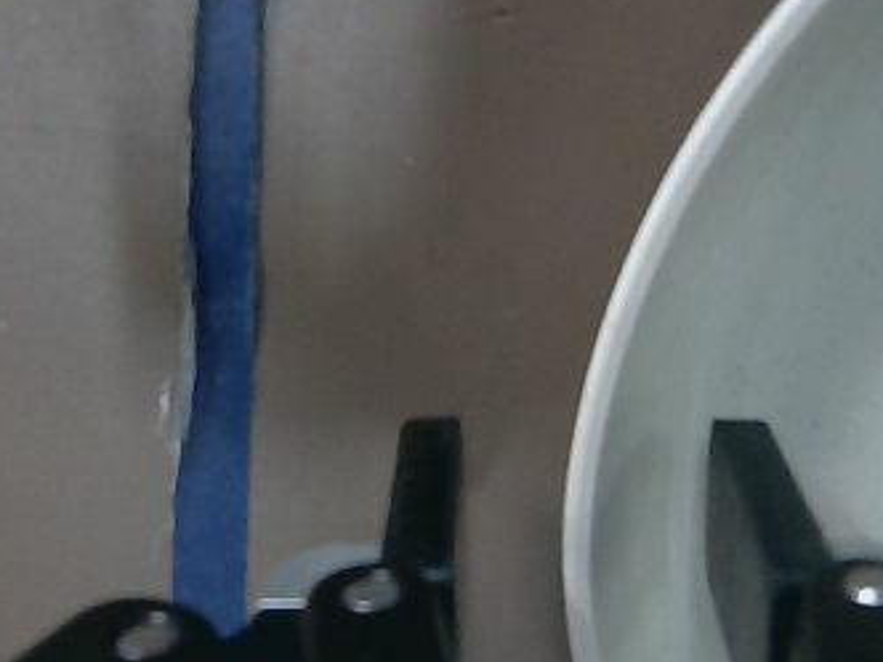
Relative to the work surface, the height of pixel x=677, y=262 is 16 millimetres.
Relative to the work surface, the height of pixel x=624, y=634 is 22 millimetres.
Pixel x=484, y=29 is 0 millimetres above the work surface.
